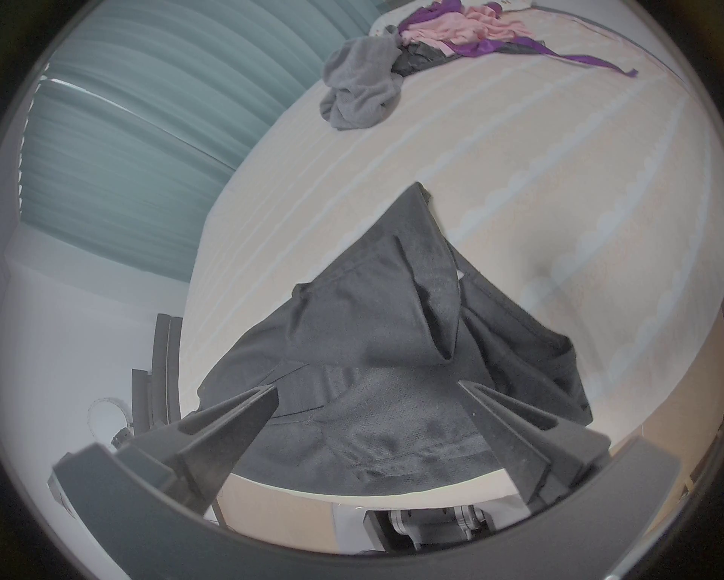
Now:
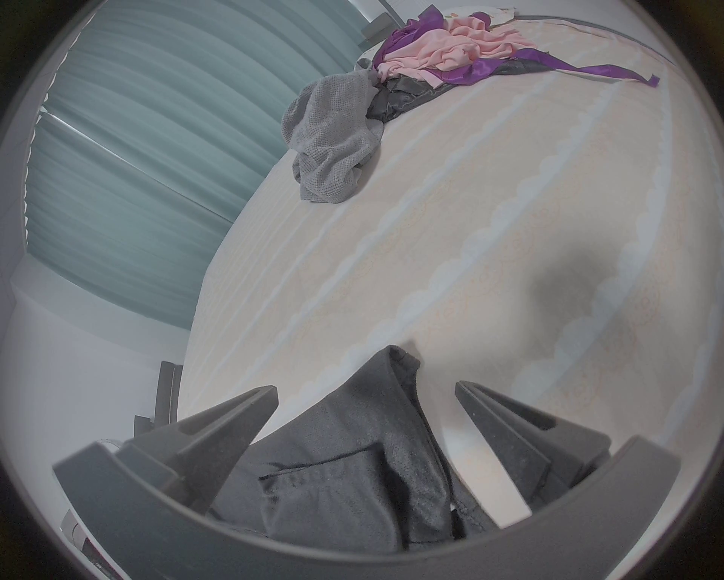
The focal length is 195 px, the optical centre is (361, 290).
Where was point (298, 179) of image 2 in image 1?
[325, 113]
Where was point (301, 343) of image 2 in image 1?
[337, 213]
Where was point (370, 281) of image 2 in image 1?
[395, 165]
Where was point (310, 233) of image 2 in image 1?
[342, 149]
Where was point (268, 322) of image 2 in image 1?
[302, 213]
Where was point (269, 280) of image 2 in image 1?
[300, 188]
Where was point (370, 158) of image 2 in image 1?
[392, 100]
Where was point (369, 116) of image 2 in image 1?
[393, 70]
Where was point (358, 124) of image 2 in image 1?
[385, 74]
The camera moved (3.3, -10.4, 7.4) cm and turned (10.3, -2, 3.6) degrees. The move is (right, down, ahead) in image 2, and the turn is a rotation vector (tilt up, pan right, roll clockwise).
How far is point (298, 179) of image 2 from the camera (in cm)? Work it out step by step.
In image 1: (325, 113)
Lens distortion: too large to triangulate
Depth ≈ 34.7 cm
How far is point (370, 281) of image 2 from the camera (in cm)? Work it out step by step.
In image 1: (395, 165)
Lens distortion: too large to triangulate
Depth ≈ 15.6 cm
